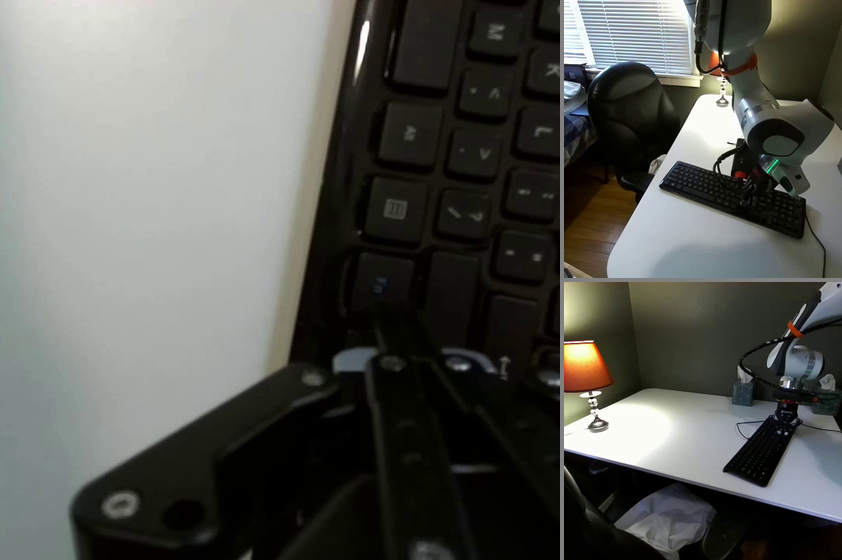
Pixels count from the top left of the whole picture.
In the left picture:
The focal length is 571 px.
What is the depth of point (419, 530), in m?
0.07
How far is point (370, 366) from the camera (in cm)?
12.6
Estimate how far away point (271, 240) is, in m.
0.19
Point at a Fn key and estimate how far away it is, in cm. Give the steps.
Pixel: (380, 281)
Opposite edges: (353, 281), (410, 291)
Size in pixels = √((410 - 353)² + (291 - 281)²) = 58 px
Real size ≈ 1.7 cm
Depth = focal length × real size / size in pixels = 571 × 1.7 / 58 = 16.7 cm
